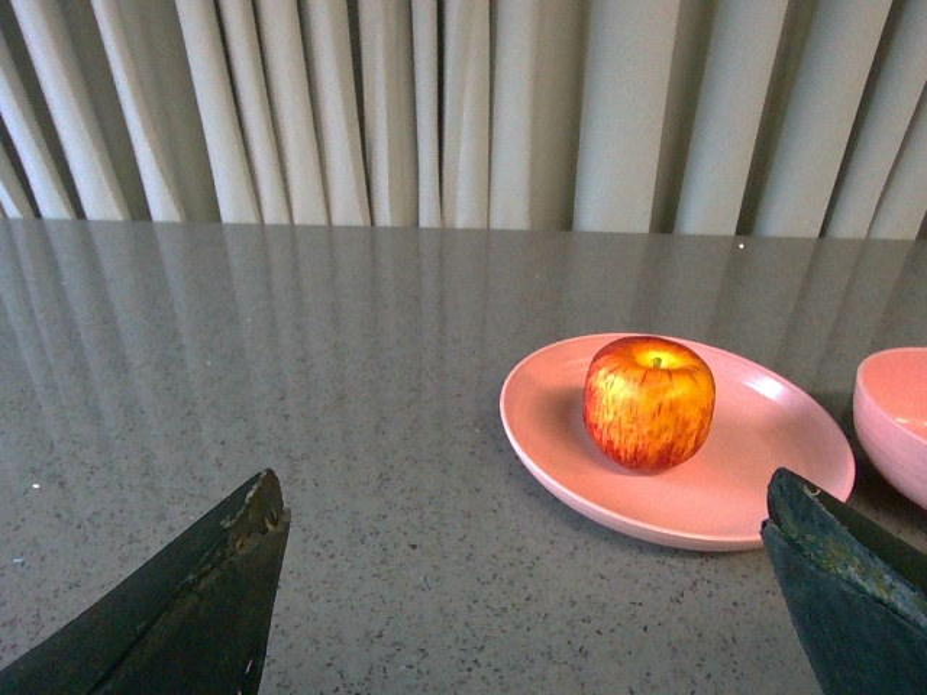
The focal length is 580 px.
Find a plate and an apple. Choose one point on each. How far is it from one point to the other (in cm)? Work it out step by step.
Plate: pixel (706, 503), depth ≈ 30.8 cm
Apple: pixel (648, 390), depth ≈ 29.1 cm
Offset across the image ≈ 7.2 cm
Depth offset = 30.8 - 29.1 = 1.7 cm
Total distance = sqrt(offset across the image^2 + depth offset^2) = sqrt(7.2^2 + 1.7^2) = 7.4 cm
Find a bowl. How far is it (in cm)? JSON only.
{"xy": [890, 394], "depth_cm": 35.0}
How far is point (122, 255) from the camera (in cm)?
64.3
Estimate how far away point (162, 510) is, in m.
0.304
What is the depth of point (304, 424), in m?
0.372
